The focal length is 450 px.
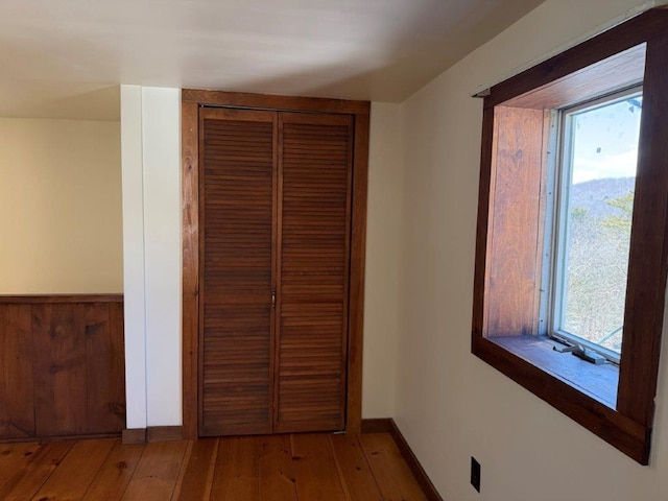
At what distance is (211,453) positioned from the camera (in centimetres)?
255

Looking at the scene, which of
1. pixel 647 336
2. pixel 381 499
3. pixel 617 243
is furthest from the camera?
pixel 381 499

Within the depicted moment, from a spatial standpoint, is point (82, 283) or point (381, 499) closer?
point (381, 499)

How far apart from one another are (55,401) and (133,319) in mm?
700

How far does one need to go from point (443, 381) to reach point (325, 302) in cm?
91

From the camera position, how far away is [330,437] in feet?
9.11

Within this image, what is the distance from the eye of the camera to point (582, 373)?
130cm

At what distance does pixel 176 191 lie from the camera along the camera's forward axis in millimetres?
2564

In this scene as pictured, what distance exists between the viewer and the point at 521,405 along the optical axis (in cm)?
148

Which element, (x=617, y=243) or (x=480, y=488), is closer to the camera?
(x=617, y=243)

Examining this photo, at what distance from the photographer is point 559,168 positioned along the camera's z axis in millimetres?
1605

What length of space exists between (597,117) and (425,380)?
146cm

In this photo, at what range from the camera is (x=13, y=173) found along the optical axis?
3475 mm

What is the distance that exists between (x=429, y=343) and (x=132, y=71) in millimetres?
1989

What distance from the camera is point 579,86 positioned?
134 centimetres

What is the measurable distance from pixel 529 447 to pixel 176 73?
2.19 m

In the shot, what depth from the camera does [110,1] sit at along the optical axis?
139cm

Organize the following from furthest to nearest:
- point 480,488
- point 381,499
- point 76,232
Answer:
point 76,232, point 381,499, point 480,488

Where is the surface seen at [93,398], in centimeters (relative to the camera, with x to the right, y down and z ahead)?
(-144, 88, 268)

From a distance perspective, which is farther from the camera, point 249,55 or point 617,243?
point 249,55

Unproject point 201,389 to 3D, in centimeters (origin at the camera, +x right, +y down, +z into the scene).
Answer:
(-79, 83, 268)

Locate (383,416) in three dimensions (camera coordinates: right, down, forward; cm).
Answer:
(32, 106, 286)

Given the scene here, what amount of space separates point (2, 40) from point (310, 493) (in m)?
2.38
